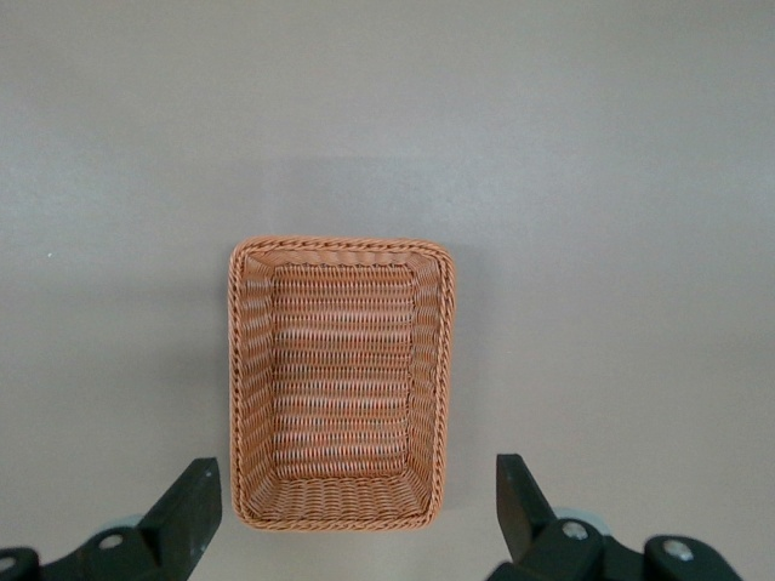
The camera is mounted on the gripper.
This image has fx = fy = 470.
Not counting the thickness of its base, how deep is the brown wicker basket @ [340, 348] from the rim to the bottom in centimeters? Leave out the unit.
5.7
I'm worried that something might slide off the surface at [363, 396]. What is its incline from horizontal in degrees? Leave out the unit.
1
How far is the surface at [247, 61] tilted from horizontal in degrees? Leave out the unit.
0
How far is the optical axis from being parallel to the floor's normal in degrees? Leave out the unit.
7
